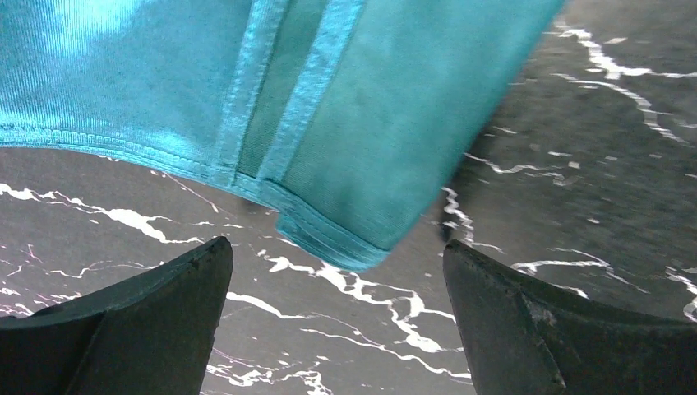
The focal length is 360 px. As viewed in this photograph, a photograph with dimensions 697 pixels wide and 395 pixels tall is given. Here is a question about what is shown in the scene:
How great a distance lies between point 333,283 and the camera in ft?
0.581

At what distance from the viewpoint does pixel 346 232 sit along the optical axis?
0.460 feet

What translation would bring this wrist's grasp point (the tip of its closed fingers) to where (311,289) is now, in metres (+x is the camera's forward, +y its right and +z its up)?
(0.032, -0.013, -0.027)

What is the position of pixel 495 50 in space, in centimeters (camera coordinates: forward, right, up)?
(10.3, 4.5, 4.4)

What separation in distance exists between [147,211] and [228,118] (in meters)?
0.071

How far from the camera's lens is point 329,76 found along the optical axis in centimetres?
11.0

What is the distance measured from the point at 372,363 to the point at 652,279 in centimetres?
14.9

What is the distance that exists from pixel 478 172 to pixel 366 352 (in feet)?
0.442

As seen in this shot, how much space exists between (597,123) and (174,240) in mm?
179

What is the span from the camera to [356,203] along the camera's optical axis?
0.441 ft

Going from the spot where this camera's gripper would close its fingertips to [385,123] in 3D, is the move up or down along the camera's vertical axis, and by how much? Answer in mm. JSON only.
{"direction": "up", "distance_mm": 43}

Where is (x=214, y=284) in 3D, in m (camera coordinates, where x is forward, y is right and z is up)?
(0.129, -0.046, -0.030)

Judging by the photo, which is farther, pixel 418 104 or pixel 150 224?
pixel 150 224

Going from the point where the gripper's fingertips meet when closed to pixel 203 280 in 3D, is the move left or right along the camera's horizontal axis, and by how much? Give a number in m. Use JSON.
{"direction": "left", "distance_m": 0.044}

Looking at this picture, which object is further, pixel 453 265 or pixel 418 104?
pixel 453 265

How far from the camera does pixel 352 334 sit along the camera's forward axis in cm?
20.2

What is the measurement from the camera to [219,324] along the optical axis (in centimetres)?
21.0

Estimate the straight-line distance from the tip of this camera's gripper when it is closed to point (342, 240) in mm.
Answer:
8

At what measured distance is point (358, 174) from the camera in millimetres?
128

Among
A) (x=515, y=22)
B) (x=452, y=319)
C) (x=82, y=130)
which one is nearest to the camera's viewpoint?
(x=515, y=22)

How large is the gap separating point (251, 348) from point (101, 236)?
109mm

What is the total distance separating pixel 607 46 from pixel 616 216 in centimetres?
6.8

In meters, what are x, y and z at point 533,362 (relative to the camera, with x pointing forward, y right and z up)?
(0.079, 0.043, -0.036)

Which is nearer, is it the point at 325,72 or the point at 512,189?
the point at 325,72

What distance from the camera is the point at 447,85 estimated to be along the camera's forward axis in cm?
11.0

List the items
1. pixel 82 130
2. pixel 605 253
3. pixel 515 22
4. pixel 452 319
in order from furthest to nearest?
1. pixel 452 319
2. pixel 605 253
3. pixel 82 130
4. pixel 515 22

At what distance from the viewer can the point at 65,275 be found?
196 mm
